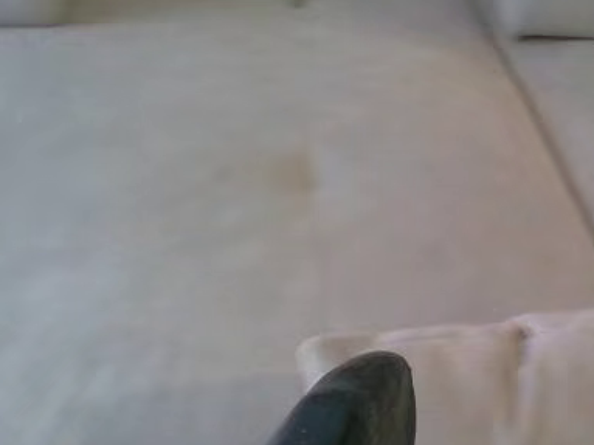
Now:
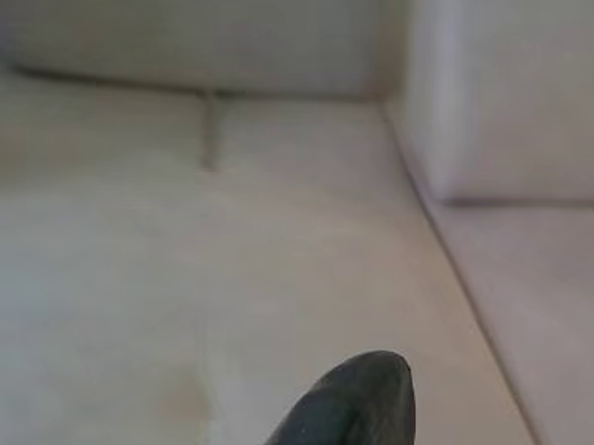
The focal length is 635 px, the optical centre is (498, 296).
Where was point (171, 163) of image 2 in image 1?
[266, 1]
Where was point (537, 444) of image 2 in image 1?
[592, 235]
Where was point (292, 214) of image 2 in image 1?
[374, 45]
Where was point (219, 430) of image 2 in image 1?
[320, 198]
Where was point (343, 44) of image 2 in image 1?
out of view
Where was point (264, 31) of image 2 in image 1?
out of view
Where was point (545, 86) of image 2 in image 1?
out of view
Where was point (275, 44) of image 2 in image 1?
out of view
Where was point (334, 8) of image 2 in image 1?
out of view
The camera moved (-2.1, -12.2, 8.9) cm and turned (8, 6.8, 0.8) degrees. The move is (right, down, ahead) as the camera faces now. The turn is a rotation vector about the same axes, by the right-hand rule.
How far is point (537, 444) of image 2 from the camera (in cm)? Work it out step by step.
Match in image 1: (592, 235)
Lens distortion: small
Without the rotation = (592, 235) rotated by (-8, -6.8, -0.8) degrees = (515, 323)
Shift in y = 323 − 444 = -121 px
Pixels from centre = 323 − 296 = 27 px
Depth = (focal length × move down − pixels from centre × move ahead) ÷ shift = (635 × (-12.2) − 27 × 8.9) ÷ (-121) = (-7747 − 240.3) ÷ (-121) = -7987.3 ÷ (-121) = 66.0 cm
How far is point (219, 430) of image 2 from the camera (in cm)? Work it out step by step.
Match in image 1: (320, 198)
Lens distortion: small
Without the rotation = (320, 198) rotated by (-8, -6.8, -0.8) degrees = (237, 288)
Shift in y = 288 − 430 = -142 px
Pixels from centre = 288 − 296 = -8 px
Depth = (focal length × move down − pixels from centre × move ahead) ÷ shift = (635 × (-12.2) − (-8) × 8.9) ÷ (-142) = (-7747 − (-71.2)) ÷ (-142) = -7675.8 ÷ (-142) = 54.1 cm
